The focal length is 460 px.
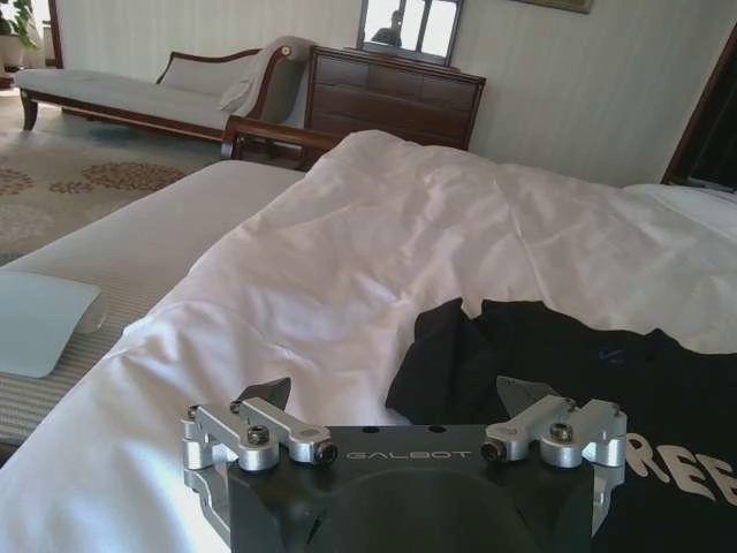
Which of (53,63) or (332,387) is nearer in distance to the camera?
(332,387)

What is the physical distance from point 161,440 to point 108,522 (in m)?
0.05

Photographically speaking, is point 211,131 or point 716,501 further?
point 211,131

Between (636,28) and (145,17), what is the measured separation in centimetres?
352.2

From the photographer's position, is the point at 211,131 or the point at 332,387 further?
the point at 211,131

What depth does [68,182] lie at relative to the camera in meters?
2.42

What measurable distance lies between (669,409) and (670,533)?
0.18 metres

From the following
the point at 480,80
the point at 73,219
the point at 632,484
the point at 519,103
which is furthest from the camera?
the point at 519,103

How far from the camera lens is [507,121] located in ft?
11.20

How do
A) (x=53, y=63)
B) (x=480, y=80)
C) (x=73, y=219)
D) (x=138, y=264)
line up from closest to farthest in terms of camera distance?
(x=138, y=264) → (x=73, y=219) → (x=480, y=80) → (x=53, y=63)

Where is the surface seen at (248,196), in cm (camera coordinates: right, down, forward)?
(-36.7, -25.8, 136.6)

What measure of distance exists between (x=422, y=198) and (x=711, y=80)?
3.25 meters

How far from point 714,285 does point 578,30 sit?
9.756 ft

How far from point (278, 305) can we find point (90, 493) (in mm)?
254

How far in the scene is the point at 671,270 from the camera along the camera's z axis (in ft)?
2.81

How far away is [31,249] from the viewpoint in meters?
1.75

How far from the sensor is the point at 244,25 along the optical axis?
10.935 ft

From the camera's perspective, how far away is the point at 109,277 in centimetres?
83.3

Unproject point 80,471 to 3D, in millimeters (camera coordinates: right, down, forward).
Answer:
(-172, 113, 267)

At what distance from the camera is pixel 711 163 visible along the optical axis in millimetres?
3123

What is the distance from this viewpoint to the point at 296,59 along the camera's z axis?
2.82 meters

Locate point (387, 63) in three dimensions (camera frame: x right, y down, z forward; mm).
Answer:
(113, -1401, 2905)

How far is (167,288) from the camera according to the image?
0.84 meters
